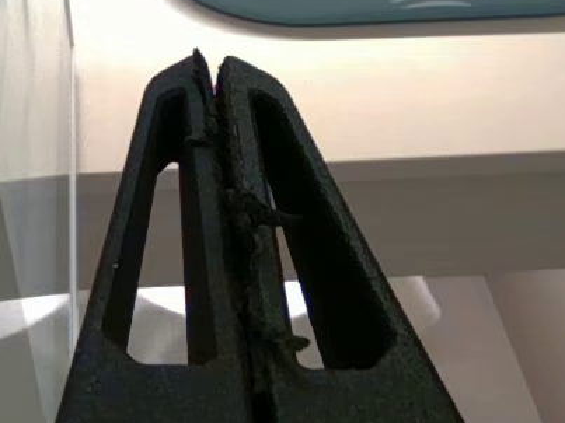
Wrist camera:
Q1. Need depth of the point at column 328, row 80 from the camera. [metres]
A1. 0.540 m

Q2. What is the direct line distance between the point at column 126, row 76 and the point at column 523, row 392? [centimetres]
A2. 62.5 cm

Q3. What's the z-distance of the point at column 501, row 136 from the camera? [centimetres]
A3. 51.1 cm

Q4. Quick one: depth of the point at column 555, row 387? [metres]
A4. 0.927 m

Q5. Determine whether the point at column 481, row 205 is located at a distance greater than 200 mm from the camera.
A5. yes

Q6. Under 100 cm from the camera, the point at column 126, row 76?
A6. yes

